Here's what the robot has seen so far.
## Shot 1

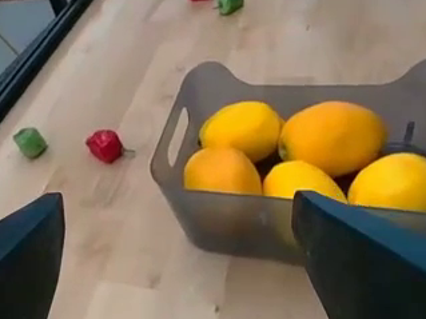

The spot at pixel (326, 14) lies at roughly 53 cm from the camera.
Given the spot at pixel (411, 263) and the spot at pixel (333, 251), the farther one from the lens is the spot at pixel (333, 251).
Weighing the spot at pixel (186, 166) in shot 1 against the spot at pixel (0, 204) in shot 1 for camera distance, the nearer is the spot at pixel (186, 166) in shot 1.
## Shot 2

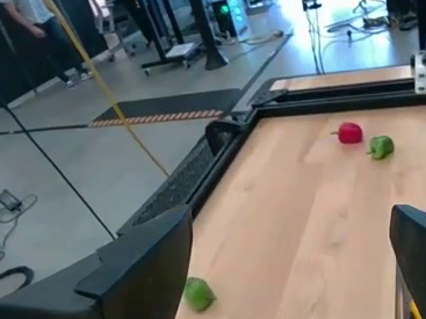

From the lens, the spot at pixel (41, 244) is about 225 cm away.
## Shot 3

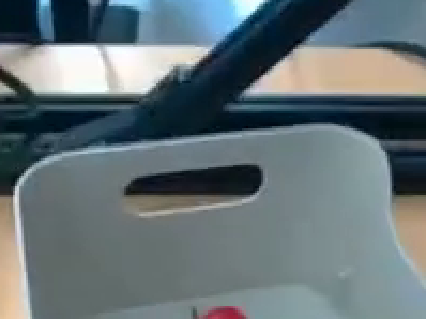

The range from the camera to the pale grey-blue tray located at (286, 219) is 29 cm.
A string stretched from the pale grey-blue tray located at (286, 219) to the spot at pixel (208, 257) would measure 4 cm.
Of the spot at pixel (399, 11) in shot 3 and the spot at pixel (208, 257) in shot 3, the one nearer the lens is the spot at pixel (208, 257) in shot 3.
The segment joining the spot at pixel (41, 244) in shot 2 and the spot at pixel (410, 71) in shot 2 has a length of 217 cm.
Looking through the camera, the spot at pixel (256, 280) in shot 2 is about 40 cm away.
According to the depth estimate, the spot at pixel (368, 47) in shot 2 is 331 cm from the camera.
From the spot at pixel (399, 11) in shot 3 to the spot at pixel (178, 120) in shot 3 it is 265 cm.
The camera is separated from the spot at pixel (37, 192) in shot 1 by 40 cm.
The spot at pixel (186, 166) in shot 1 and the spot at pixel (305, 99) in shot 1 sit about 11 cm from each other.
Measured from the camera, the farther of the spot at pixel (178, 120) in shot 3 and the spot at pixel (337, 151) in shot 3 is the spot at pixel (178, 120) in shot 3.
